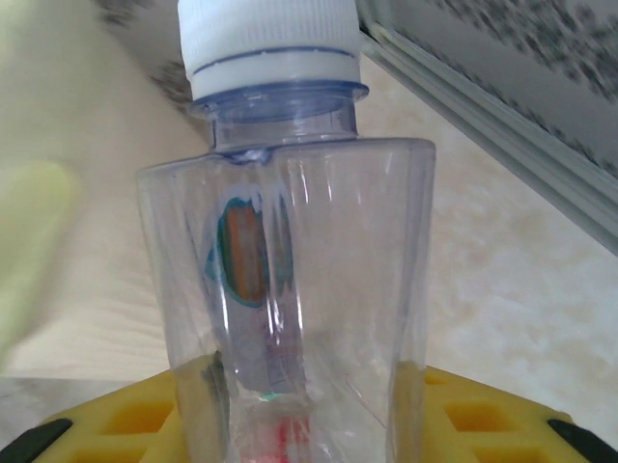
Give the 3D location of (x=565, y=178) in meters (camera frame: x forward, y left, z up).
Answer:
(0.352, -0.240, 0.053)

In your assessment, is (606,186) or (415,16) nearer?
(606,186)

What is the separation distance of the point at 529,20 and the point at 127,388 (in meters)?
0.40

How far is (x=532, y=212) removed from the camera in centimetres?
33.0

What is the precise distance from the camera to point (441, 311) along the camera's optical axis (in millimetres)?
327

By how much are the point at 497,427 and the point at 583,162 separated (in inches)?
15.37

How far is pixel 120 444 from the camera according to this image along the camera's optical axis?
0.06m

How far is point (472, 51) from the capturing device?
0.42 meters

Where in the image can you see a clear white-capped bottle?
(285, 289)

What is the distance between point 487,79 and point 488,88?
1.3 cm

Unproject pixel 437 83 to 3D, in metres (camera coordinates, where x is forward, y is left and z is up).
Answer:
(0.460, -0.157, 0.186)

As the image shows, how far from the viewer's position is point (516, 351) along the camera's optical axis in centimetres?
29.1

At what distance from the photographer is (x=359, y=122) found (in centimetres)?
45.6

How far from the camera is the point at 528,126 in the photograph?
0.40 meters

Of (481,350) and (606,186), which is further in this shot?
(606,186)

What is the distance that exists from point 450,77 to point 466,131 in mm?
105

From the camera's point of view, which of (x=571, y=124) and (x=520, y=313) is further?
(x=571, y=124)

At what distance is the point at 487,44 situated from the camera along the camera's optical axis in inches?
15.52
